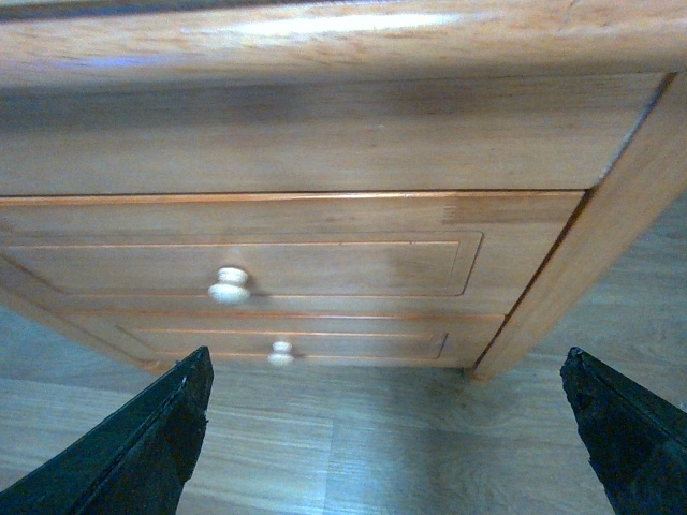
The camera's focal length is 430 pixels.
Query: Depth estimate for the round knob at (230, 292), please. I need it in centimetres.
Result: Close to 25.1 centimetres.
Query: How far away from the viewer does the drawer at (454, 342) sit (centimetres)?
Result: Its depth is about 37.2 centimetres.
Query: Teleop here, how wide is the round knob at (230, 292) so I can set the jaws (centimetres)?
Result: Around 1.8 centimetres, I'd say.
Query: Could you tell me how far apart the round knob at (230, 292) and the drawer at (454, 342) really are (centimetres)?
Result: Estimated: 20.9 centimetres.
